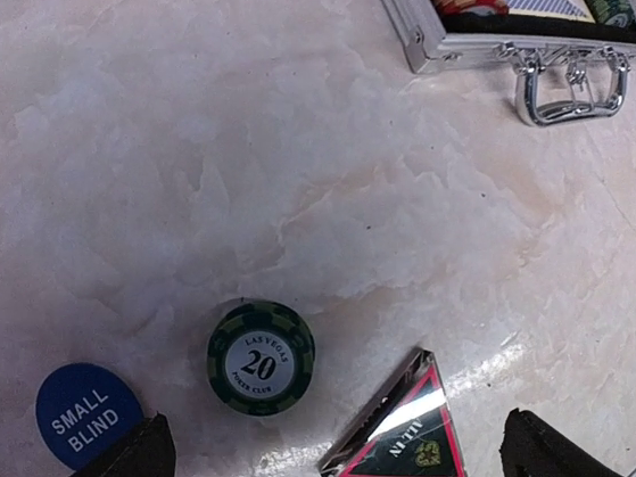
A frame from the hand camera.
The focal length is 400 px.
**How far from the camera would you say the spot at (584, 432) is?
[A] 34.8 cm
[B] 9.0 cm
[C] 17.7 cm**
C

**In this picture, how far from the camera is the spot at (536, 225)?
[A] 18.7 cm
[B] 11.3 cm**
A

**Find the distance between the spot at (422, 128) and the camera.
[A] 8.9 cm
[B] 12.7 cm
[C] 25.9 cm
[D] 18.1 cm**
D

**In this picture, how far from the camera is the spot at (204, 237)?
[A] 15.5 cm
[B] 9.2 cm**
A

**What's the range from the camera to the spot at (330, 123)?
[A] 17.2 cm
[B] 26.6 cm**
A

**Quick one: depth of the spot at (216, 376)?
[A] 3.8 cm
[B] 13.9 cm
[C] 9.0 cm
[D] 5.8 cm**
B

